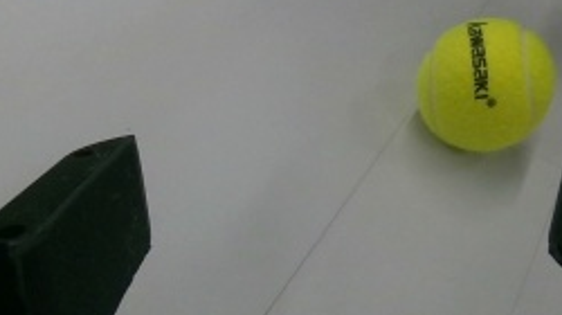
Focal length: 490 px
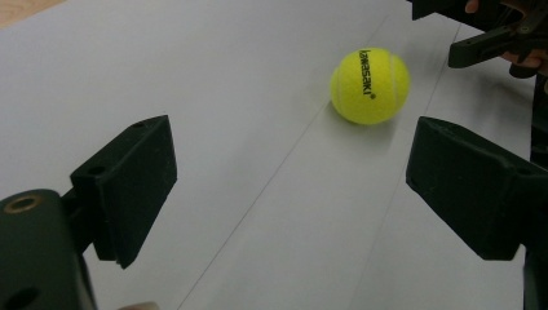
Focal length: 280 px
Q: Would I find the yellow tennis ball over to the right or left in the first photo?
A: right
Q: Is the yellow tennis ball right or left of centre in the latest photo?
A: right
